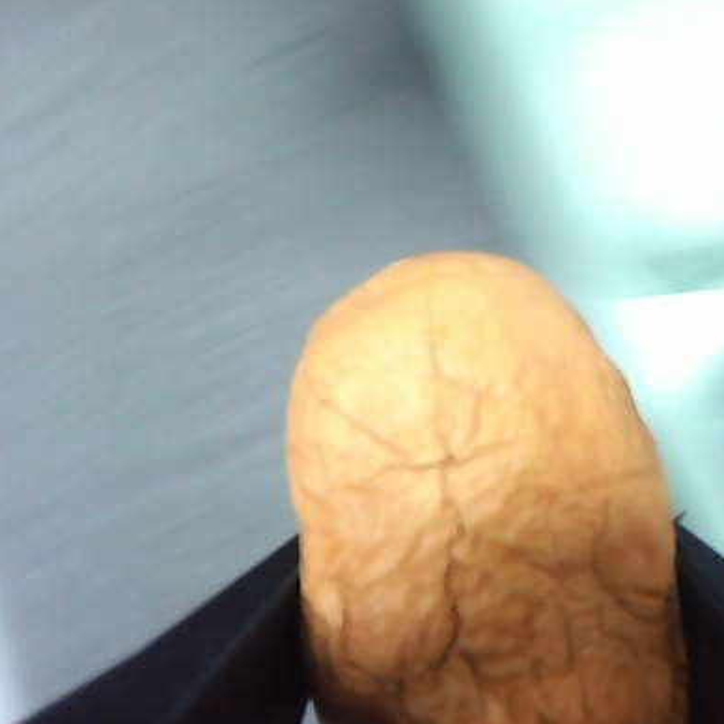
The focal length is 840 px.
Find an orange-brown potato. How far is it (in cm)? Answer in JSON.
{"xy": [480, 493], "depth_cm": 9.5}
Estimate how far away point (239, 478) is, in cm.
27.5
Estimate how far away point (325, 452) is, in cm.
10.0
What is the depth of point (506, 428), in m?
0.10
